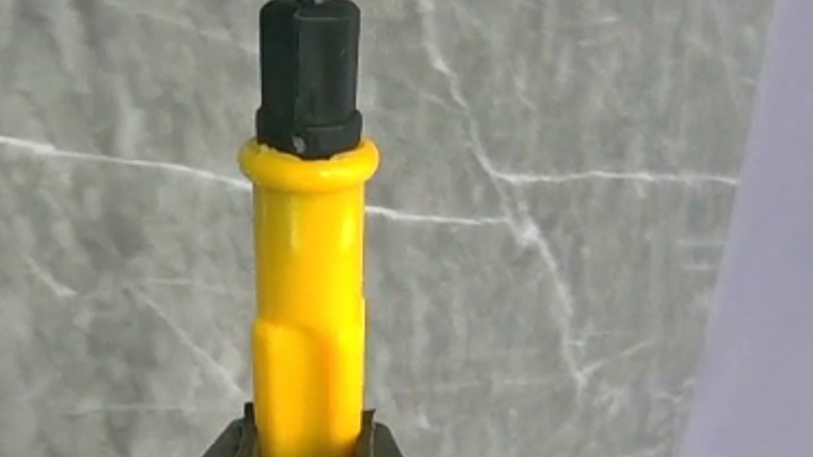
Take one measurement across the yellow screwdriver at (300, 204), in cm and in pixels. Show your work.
Physical span ≈ 1.5 cm
Edges: (253, 204), (363, 204)
Apparent span = 363 − 253 = 110 px
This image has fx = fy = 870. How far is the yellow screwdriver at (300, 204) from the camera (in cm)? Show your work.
Depth = focal length × physical span / apparent span = 870 × 1.5 / 110 = 11.9 cm
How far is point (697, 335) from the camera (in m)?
0.648
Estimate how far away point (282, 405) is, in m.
0.127
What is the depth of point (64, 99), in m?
0.220
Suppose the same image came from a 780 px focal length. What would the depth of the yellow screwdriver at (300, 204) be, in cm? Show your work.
Depth = focal length × physical span / apparent span = 780 × 1.5 / 110 = 10.6 cm
